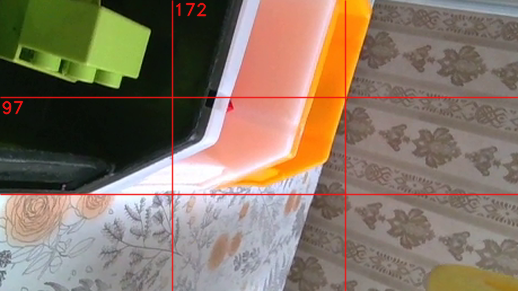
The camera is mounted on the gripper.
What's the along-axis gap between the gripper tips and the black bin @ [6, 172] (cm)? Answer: 5.4 centimeters.
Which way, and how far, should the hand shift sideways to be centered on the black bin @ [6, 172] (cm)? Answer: Left by 6.6 centimeters.
